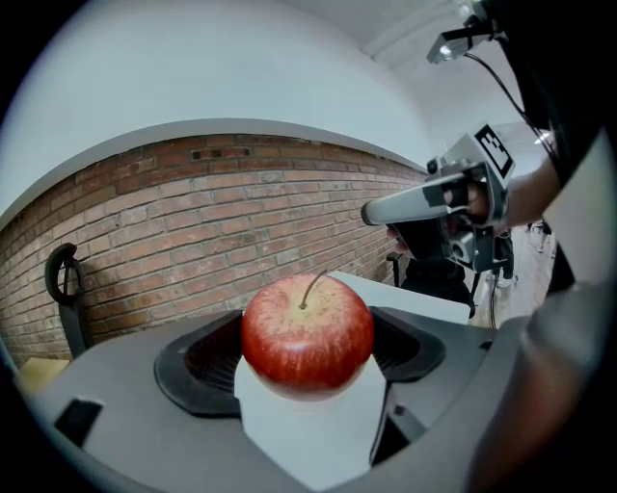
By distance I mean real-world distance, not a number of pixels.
Tell me how far it is between the spot at (402, 177) and the spot at (305, 220). Answer: approx. 118.5 cm
Now find how far the spot at (258, 122) is from the spot at (258, 225). Answer: approx. 36.2 cm
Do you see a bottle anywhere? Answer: no
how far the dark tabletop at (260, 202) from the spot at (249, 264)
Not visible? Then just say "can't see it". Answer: can't see it
